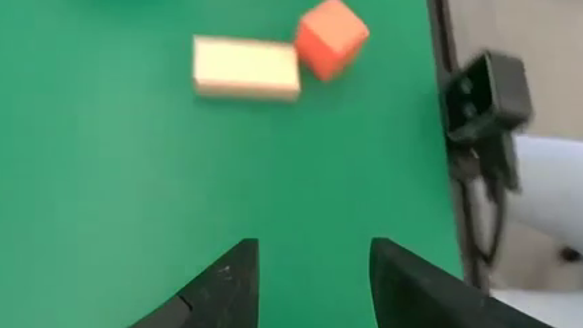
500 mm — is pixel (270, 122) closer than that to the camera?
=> yes
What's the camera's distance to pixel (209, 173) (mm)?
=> 239 mm or so.
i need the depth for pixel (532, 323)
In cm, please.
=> 6.5 cm or so.
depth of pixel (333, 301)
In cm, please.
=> The depth is 22.5 cm.
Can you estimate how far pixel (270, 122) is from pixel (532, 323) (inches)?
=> Looks like 8.2 in.
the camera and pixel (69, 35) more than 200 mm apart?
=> yes
